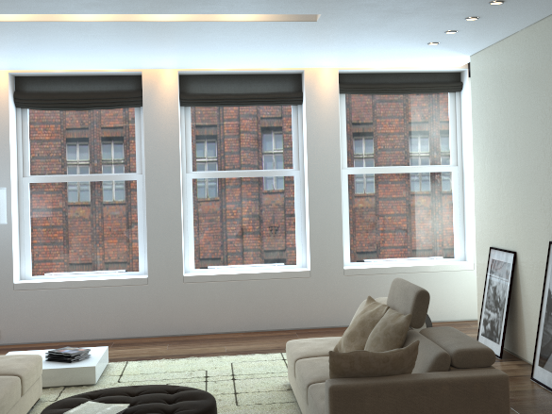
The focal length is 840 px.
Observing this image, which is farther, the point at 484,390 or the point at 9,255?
the point at 9,255

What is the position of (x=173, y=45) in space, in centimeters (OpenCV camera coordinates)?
(-95, -150, 783)

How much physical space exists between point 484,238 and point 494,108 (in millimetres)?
1369

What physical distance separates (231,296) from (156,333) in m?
0.93

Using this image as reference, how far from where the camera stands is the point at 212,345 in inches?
351

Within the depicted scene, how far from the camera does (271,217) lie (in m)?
9.99

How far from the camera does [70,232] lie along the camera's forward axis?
9.82 m

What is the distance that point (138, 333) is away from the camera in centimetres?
957

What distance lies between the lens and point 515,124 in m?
7.55

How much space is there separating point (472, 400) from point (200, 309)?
17.9 feet

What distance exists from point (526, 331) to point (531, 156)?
160 cm

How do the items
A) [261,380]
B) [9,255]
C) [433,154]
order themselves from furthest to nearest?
[433,154] → [9,255] → [261,380]

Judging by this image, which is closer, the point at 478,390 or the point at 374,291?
the point at 478,390

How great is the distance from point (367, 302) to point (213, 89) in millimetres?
4325

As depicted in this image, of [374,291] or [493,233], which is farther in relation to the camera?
[374,291]

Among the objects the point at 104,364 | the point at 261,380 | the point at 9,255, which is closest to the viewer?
the point at 261,380

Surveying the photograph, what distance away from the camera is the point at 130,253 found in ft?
32.4

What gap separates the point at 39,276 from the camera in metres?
9.79

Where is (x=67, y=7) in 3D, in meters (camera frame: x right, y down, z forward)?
(-1.50, -1.45, 6.12)

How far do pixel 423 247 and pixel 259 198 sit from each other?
6.86 feet

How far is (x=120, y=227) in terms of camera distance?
986cm

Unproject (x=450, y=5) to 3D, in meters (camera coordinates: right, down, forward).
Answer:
(1.33, -1.53, 6.25)

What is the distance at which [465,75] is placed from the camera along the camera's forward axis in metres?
9.90
